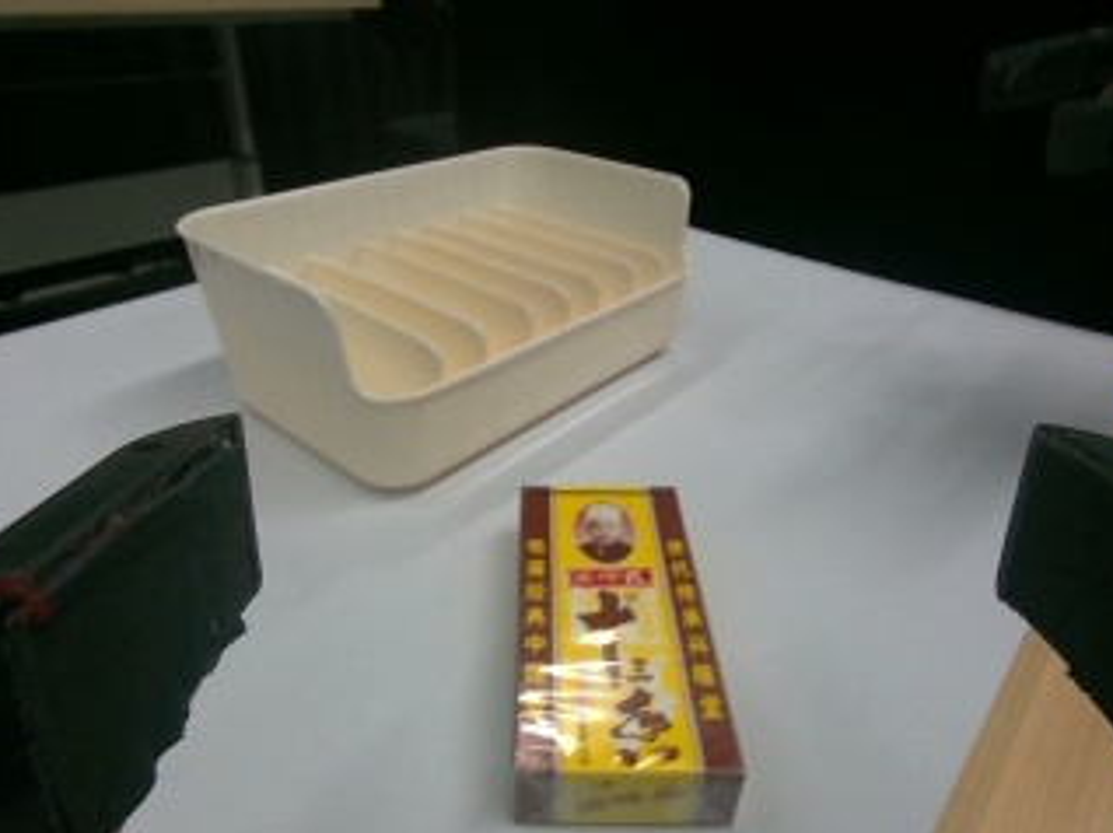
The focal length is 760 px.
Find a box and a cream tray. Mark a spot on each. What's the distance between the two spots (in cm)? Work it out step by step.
Box: pixel (624, 733), depth ≈ 19.8 cm
Cream tray: pixel (439, 292), depth ≈ 36.7 cm
Difference in the image plane ≈ 16.2 cm
Depth difference = 36.7 - 19.8 = 16.9 cm
Straight-line distance = √(difference in the image plane² + depth difference²) = √(16.2² + 16.9²) = 23.4 cm
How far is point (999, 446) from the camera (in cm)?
36.8
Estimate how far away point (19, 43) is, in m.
1.579
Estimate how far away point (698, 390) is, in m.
0.405
